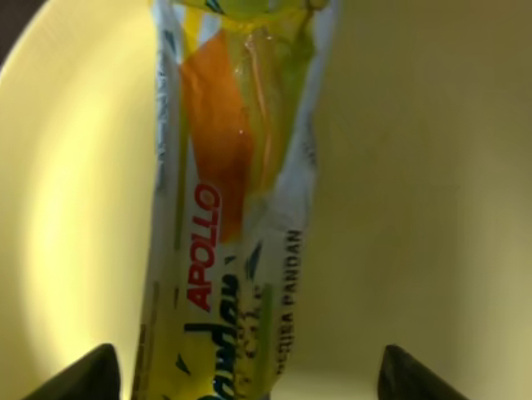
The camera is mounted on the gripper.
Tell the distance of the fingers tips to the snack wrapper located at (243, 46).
78 mm away.
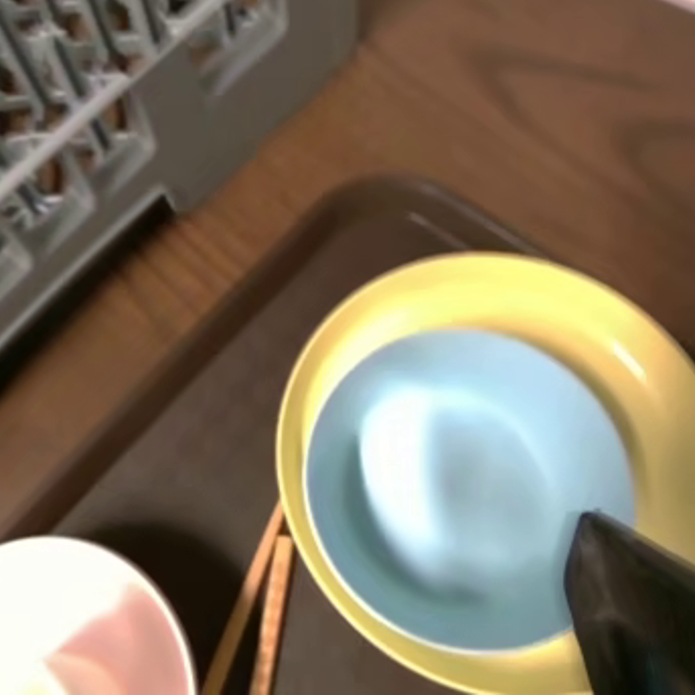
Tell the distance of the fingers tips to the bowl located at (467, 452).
214 mm away.
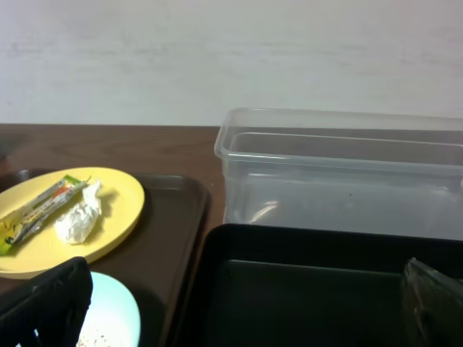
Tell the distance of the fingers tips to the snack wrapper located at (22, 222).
338 mm away.
